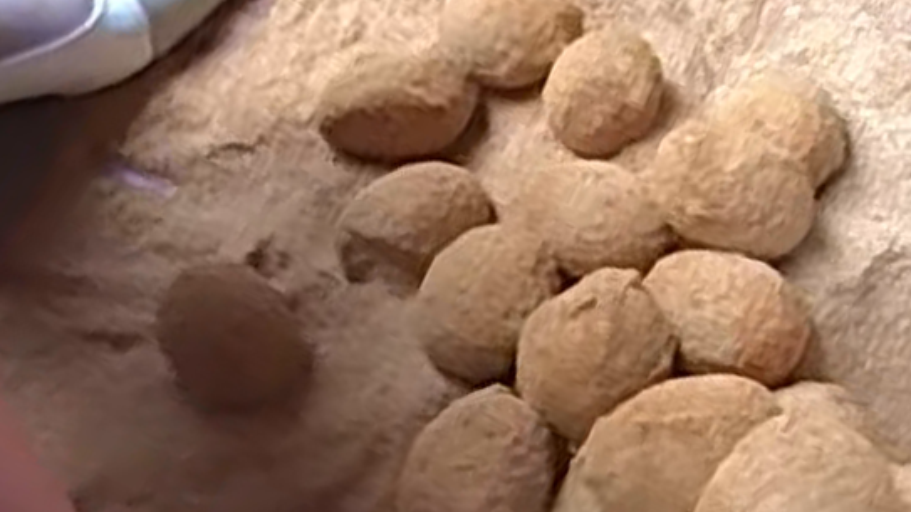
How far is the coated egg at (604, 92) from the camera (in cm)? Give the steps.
Endpoints: (603, 26), (603, 160)
Real size ≈ 5.7 cm
Apparent size = 160 - 26 = 134 px
Focal length ≈ 1320 px
Distance = focal length · real size / apparent size = 1320 · 5.7 / 134 = 56.1 cm
